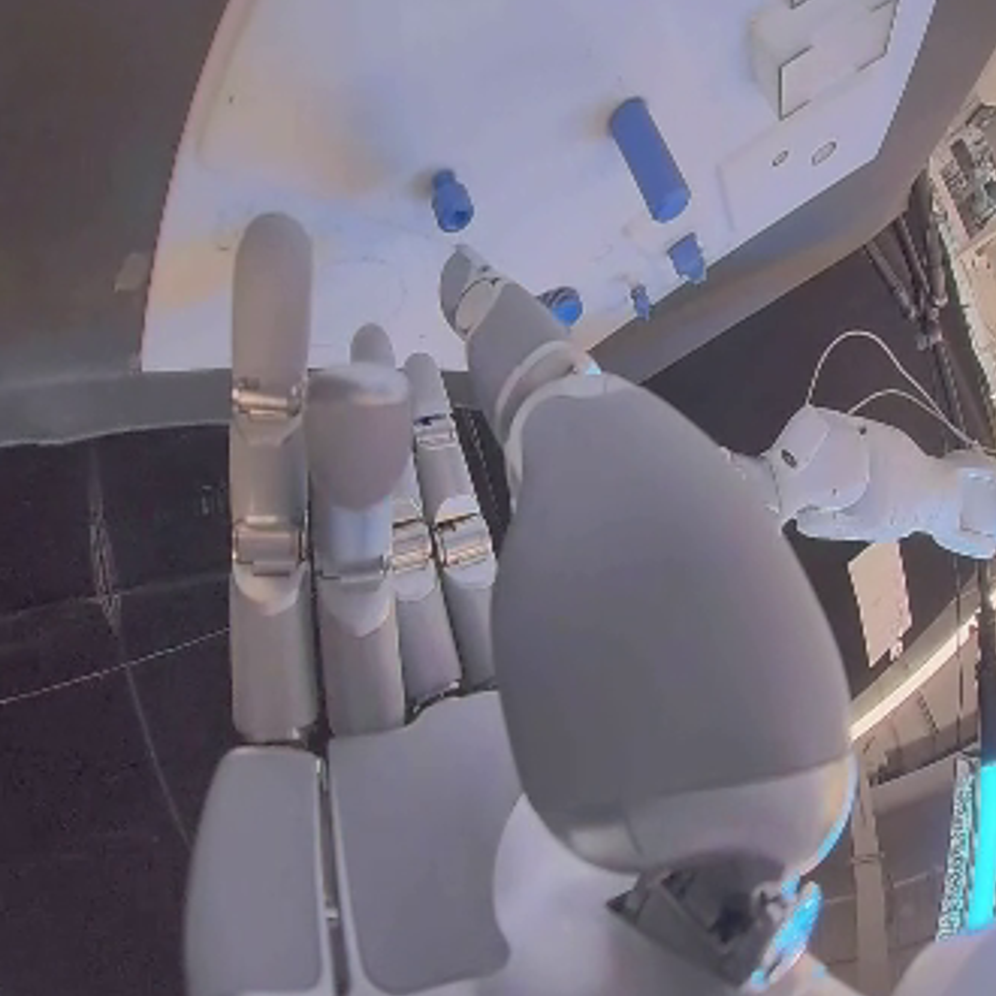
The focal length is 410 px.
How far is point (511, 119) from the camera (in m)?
0.14
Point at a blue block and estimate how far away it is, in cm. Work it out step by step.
Pixel: (665, 191)
Edges: (622, 106), (677, 217)
Size in the image = √((677 - 622)² + (217 - 106)²) = 124 px
True size ≈ 4.3 cm
Distance = focal length · true size / size in the image = 410 · 4.3 / 124 = 14.2 cm
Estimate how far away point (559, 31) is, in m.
0.11
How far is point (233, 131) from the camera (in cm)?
8.5
